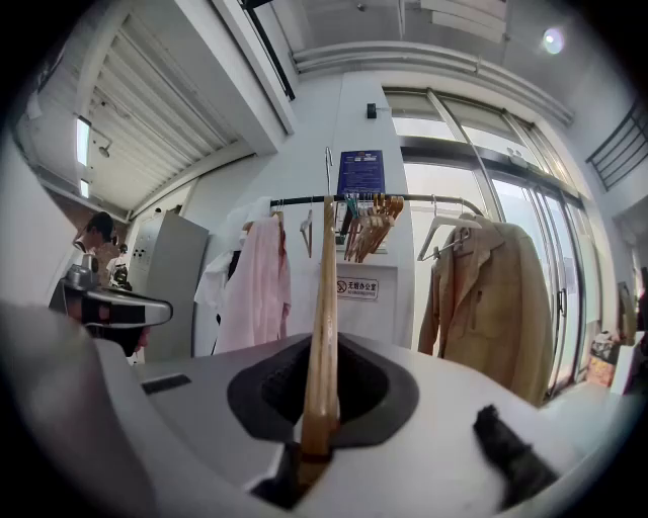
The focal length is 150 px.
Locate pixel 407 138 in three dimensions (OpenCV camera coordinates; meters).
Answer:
(0.835, -1.226, 1.210)

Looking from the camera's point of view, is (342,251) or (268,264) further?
(342,251)

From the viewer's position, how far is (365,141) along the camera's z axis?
40.42 inches

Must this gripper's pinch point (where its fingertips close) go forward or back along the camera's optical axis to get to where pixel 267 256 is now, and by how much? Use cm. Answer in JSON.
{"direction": "forward", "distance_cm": 34.4}

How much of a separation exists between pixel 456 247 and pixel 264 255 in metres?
0.664

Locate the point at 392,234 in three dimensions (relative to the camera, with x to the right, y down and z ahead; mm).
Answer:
(366, -132, 794)

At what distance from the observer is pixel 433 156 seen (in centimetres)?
116.2

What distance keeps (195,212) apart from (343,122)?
187.0 centimetres

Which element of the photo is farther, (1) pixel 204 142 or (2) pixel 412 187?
(1) pixel 204 142

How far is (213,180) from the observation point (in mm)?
1500

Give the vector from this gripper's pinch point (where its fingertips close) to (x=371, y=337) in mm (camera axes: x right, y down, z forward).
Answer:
(240, 353, 608)

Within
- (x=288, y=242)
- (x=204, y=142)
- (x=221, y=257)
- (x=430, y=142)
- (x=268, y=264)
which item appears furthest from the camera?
(x=204, y=142)

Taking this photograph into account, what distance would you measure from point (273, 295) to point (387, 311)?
0.565 meters

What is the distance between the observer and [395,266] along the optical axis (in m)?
0.752

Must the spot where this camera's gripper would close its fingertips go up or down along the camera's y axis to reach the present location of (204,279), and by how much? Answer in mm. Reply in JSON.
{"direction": "down", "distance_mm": 35}

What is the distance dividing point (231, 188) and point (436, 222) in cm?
169.3

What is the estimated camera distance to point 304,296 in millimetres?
853

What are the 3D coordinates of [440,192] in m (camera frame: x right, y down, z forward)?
(1.031, -0.586, 1.115)

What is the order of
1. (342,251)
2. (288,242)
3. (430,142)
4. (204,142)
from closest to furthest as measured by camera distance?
(342,251) → (288,242) → (430,142) → (204,142)

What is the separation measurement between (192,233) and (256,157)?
3.239 ft

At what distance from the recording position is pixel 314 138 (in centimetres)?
120.1

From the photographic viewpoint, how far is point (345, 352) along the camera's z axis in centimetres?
7.8

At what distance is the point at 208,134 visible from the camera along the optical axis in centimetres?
127.8

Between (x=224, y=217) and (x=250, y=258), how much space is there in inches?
47.81

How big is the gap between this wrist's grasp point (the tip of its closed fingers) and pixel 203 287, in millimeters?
645

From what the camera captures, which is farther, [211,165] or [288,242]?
[211,165]

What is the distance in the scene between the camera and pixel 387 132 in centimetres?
100.4
